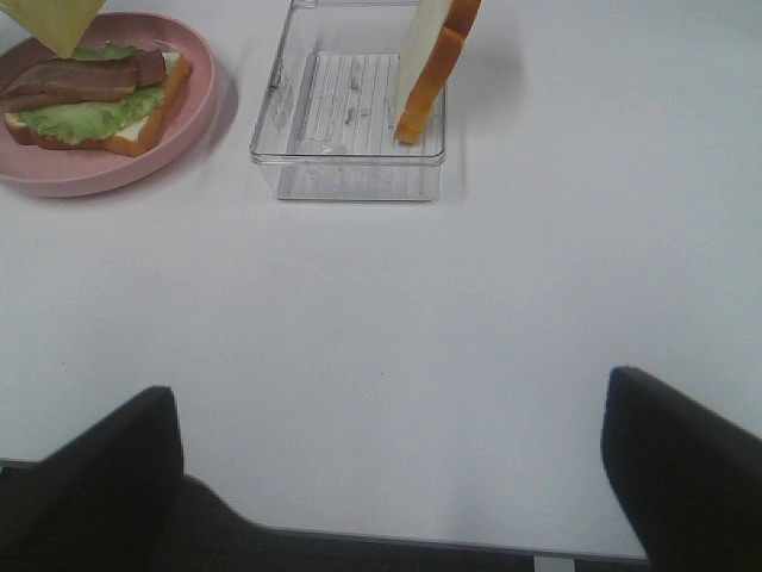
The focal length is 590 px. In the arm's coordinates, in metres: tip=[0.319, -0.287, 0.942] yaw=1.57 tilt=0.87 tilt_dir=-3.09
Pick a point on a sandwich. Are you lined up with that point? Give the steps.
Sandwich: at (107, 98)
Going straight down, the gripper lands at: (398, 524)
Error right in the image: about -0.213 m
Error up in the image: about 0.301 m
Image right, in the arm's axes = (cos(yaw), sin(yaw)) = (cos(1.57), sin(1.57)) = (0.001, 1.000)
Image up, in the arm's axes = (-sin(yaw), cos(yaw)) = (-1.000, 0.001)
Move = error right * image right + error up * image up = -0.213 * (0.001, 1.000) + 0.301 * (-1.000, 0.001) = (-0.301, -0.213) m
New position = tip + move = (0.319, -0.287) + (-0.301, -0.213) = (0.018, -0.500) m
Distance to move = sqrt((-0.301)^2 + (-0.213)^2) = 0.369 m
Lined up (within 0.02 m)? 0.369 >= 0.02, so no
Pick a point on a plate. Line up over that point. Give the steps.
Plate: at (38, 172)
Going straight down, the gripper lands at: (398, 524)
Error right in the image: about -0.267 m
Error up in the image: about 0.253 m
Image right, in the arm's axes = (cos(yaw), sin(yaw)) = (cos(1.57), sin(1.57)) = (0.001, 1.000)
Image up, in the arm's axes = (-sin(yaw), cos(yaw)) = (-1.000, 0.001)
Move = error right * image right + error up * image up = -0.267 * (0.001, 1.000) + 0.253 * (-1.000, 0.001) = (-0.253, -0.267) m
New position = tip + move = (0.319, -0.287) + (-0.253, -0.267) = (0.066, -0.554) m
Distance to move = sqrt((-0.253)^2 + (-0.267)^2) = 0.368 m
Lined up before moving (within 0.02 m)? 0.368 >= 0.02, so no
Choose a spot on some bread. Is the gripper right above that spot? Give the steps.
Bread: at (443, 23)
Going straight down, the gripper lands at: (398, 524)
Error right in the image: about 0.036 m
Error up in the image: about 0.282 m
Image right, in the arm's axes = (cos(yaw), sin(yaw)) = (cos(1.57), sin(1.57)) = (0.001, 1.000)
Image up, in the arm's axes = (-sin(yaw), cos(yaw)) = (-1.000, 0.001)
Move = error right * image right + error up * image up = 0.036 * (0.001, 1.000) + 0.282 * (-1.000, 0.001) = (-0.282, 0.036) m
New position = tip + move = (0.319, -0.287) + (-0.282, 0.036) = (0.037, -0.251) m
Distance to move = sqrt((-0.282)^2 + 0.036^2) = 0.284 m
Lined up (within 0.02 m)? 0.284 >= 0.02, so no
